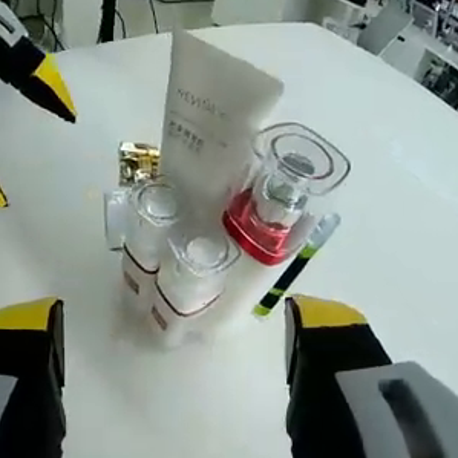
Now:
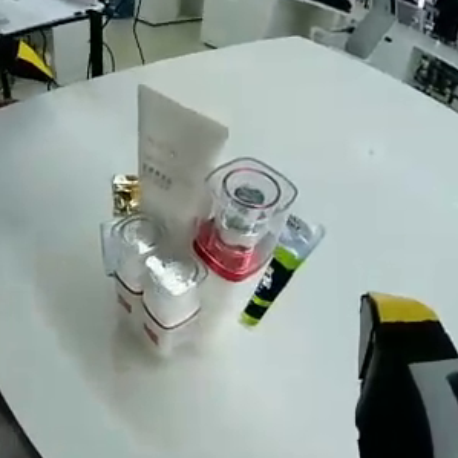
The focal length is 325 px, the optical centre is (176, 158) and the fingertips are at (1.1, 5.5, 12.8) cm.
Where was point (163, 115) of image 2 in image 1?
[204, 66]
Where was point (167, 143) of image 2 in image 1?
[205, 97]
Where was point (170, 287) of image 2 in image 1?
[195, 266]
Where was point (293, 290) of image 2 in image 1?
[305, 282]
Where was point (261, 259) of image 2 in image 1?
[296, 242]
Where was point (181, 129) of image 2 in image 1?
[225, 82]
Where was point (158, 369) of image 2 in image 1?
[160, 360]
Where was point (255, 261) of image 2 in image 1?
[289, 243]
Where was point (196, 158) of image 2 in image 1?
[238, 117]
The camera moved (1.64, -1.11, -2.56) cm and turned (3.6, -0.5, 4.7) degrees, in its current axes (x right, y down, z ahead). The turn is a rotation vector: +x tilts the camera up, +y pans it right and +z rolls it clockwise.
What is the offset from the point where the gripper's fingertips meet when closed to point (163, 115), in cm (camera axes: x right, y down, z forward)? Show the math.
In image 1: (204, 66)
Lens distortion: small
Without the rotation = (204, 66) rotated by (-3.6, 0.5, -4.7) degrees = (200, 86)
Shift in x = 200 - 163 = 37 px
Pixels from centre = 200 - 176 = 24 px
Depth = (focal length * move right - pixels from centre * move ahead) / shift = (325 * 1.64 - 24 * (-2.56)) / 37 = (533 - (-61.44)) / 37 = 594.44 / 37 = 16.1 cm
Right of the camera = (x - centre x) * depth / focal length = (163 - 176) * 16.1 / 325 = -0.6 cm
Down from the camera = (y - centre y) * depth / focal length = (115 - 158) * 16.1 / 325 = -2.1 cm
From the fingertips = (right, down, depth) - fingertips = (-0.6, -2.1, 16.1) - (1.1, 5.5, 12.8) = (-1.7, -7.6, 3.3) cm
Is that point where the fingertips would close? no
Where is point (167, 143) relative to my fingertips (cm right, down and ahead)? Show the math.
In image 1: (205, 97)
Lens distortion: small
Without the rotation = (205, 97) rotated by (-3.6, 0.5, -4.7) degrees = (203, 116)
Shift in x = 203 - 167 = 36 px
Pixels from centre = 203 - 176 = 27 px
Depth = (focal length * move right - pixels from centre * move ahead) / shift = (325 * 1.64 - 27 * (-2.56)) / 36 = (533 - (-69.12)) / 36 = 602.12 / 36 = 16.7 cm
Right of the camera = (x - centre x) * depth / focal length = (167 - 176) * 16.7 / 325 = -0.5 cm
Down from the camera = (y - centre y) * depth / focal length = (143 - 158) * 16.7 / 325 = -0.8 cm
From the fingertips = (right, down, depth) - fingertips = (-0.5, -0.8, 16.7) - (1.1, 5.5, 12.8) = (-1.6, -6.3, 3.9) cm
Is that point where the fingertips would close? no
